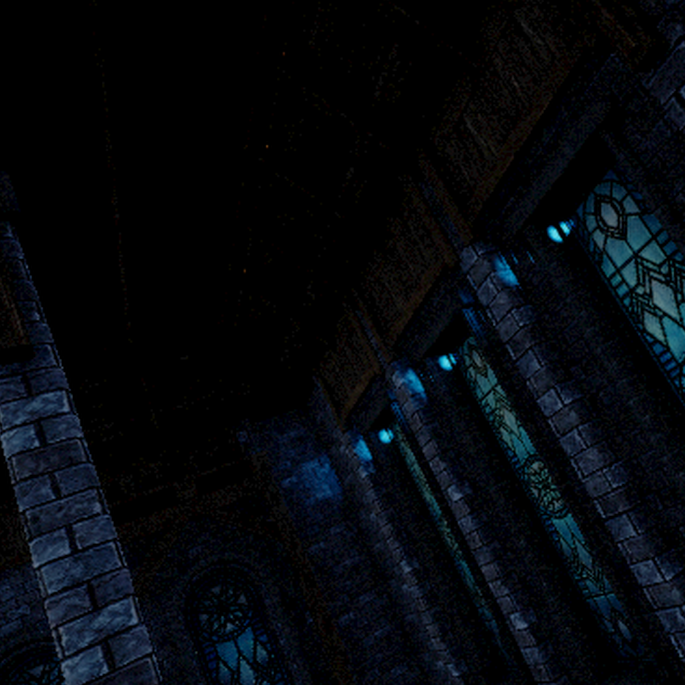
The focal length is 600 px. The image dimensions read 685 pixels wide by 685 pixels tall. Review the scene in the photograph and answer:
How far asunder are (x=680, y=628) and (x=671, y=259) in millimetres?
3523

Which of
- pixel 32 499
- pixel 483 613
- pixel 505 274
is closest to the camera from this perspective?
pixel 32 499

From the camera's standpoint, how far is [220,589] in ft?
38.9

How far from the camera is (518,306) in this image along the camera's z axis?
638cm

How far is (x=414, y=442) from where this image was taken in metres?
9.72

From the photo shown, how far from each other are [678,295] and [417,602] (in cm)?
791

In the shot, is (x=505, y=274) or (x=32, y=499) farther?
(x=505, y=274)

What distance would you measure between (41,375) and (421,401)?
17.7 ft

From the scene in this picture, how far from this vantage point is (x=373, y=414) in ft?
34.9

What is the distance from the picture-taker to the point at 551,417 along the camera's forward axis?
616 cm

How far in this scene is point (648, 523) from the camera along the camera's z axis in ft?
17.7

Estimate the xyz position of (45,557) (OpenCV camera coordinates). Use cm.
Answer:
(-193, 146, 427)

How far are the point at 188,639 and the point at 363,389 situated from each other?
5.45 meters

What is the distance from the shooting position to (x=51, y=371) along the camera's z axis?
193 inches

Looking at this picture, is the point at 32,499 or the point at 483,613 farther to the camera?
the point at 483,613

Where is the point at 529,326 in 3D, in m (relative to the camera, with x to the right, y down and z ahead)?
(2.07, -0.15, 6.28)

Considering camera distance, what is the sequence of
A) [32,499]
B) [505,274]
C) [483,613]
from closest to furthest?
[32,499]
[505,274]
[483,613]

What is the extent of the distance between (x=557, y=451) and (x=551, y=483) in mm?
798

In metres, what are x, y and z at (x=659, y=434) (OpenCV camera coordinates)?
(2.99, 0.88, 5.15)

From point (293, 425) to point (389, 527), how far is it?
138 inches

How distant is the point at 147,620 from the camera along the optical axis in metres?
11.0

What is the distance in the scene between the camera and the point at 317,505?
1265 centimetres
